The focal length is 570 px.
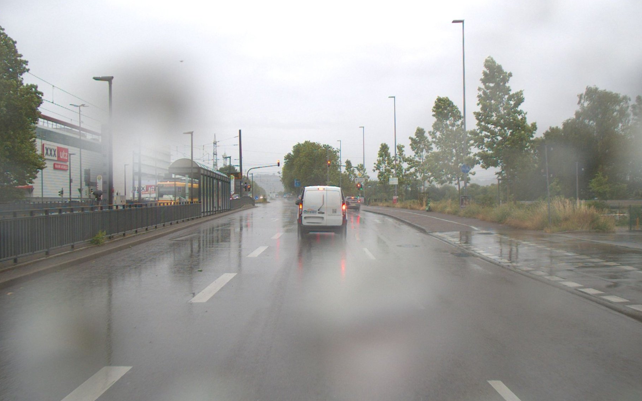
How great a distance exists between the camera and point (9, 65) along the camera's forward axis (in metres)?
47.8

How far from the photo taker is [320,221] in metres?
19.2

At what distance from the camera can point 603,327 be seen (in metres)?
6.84

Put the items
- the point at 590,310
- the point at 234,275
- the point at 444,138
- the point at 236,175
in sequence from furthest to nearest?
the point at 236,175
the point at 444,138
the point at 234,275
the point at 590,310

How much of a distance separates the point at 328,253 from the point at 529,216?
10225 millimetres

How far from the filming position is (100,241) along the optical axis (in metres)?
15.2

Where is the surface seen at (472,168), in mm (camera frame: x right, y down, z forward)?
(9755, -1998, 36767)

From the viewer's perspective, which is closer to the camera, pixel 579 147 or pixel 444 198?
pixel 444 198

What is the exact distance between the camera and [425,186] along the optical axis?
2220 inches

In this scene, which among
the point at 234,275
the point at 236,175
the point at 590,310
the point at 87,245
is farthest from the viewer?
the point at 236,175

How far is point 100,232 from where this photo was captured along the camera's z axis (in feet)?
50.7

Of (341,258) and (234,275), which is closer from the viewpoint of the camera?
(234,275)

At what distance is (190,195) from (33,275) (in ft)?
77.9

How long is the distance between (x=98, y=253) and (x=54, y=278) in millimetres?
3111

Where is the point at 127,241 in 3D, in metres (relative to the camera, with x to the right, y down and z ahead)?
(-5.71, 1.14, 17.02)

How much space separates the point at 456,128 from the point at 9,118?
125ft

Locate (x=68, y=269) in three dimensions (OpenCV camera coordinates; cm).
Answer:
(-510, 133, 1170)

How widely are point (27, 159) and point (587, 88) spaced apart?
71.5 m

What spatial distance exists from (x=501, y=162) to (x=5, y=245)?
26001mm

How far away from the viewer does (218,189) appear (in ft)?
137

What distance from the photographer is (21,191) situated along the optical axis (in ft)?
235

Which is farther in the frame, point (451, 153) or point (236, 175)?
point (236, 175)
